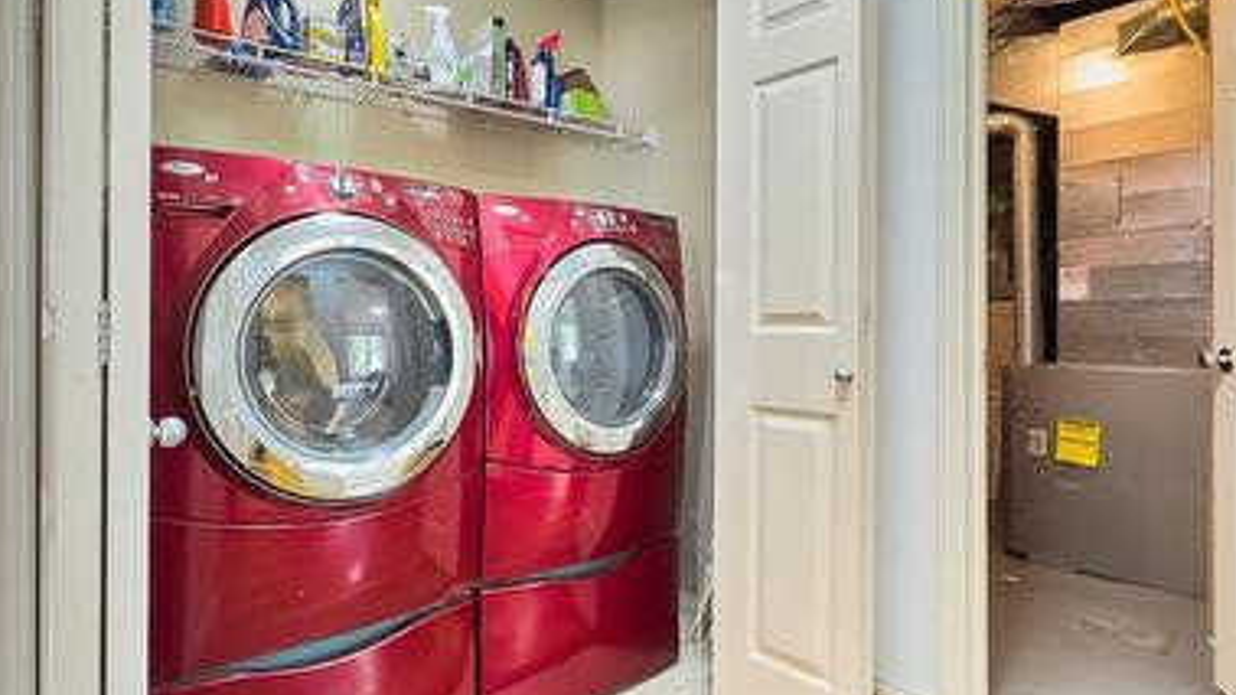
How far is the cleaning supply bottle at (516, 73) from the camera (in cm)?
216.3
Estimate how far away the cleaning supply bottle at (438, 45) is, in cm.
199.5
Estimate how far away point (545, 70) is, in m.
2.23
